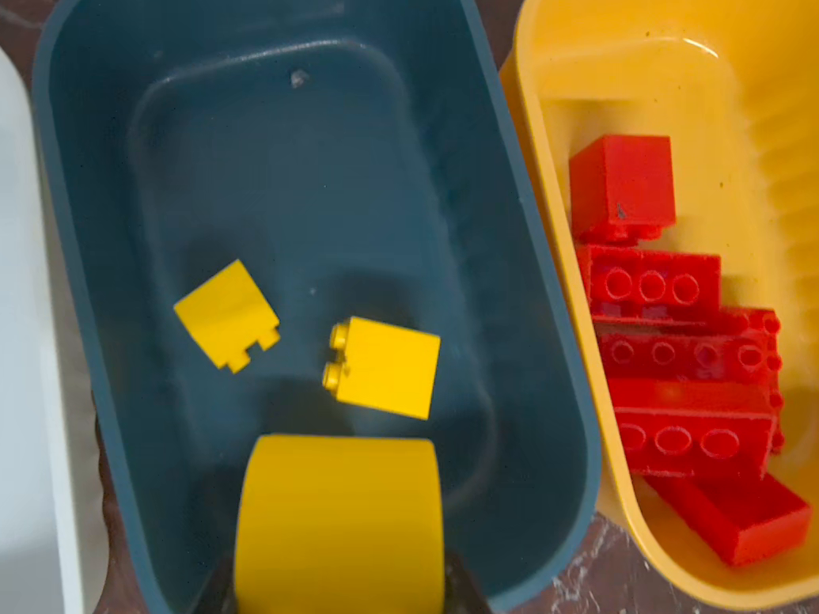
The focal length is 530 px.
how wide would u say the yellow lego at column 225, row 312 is Approximately 31 millimetres.
